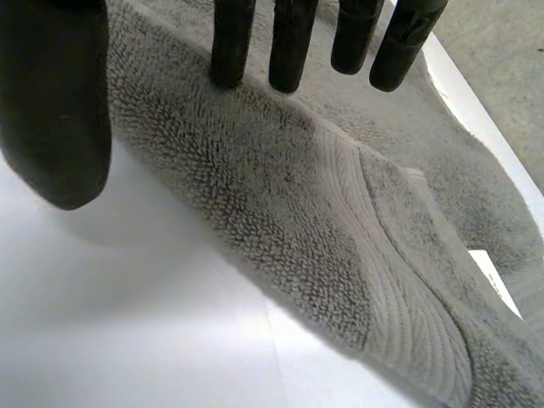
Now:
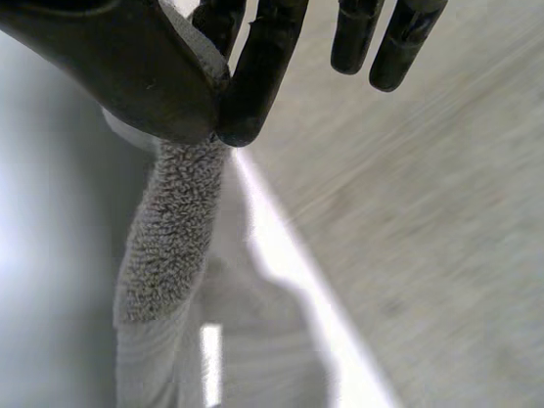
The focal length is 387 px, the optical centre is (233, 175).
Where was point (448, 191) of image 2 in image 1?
out of view
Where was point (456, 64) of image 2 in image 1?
out of view
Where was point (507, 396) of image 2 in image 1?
out of view
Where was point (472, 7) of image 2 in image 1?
out of view
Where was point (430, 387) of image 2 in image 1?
out of view
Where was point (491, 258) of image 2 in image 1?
out of view
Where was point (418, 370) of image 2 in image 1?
out of view
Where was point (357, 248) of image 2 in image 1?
out of view
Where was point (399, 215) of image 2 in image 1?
out of view
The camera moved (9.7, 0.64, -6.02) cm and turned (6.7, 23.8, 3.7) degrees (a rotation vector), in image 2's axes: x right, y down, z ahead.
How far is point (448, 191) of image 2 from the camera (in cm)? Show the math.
Match in image 1: out of view, so can't triangulate
Depth by eye ≈ 57.1 cm
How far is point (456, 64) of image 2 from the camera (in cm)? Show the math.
Match in image 1: out of view, so can't triangulate
Depth by eye ≈ 60.0 cm
